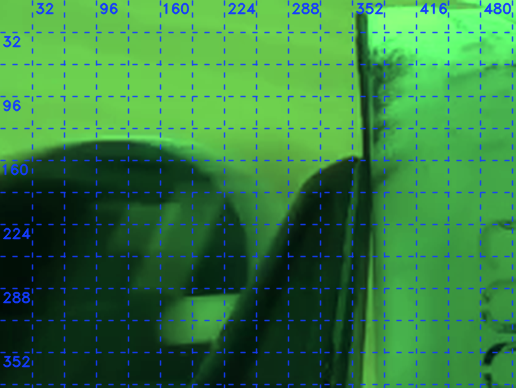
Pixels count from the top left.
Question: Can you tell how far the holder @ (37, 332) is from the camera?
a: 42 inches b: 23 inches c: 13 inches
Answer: c

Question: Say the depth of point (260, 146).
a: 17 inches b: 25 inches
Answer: b

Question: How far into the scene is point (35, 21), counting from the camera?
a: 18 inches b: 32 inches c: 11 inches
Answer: b

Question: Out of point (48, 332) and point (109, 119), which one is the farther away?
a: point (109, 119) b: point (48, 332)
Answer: a

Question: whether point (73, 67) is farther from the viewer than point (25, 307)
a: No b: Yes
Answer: b

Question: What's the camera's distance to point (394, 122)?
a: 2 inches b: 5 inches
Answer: b

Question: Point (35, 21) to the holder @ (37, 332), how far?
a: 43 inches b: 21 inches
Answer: b

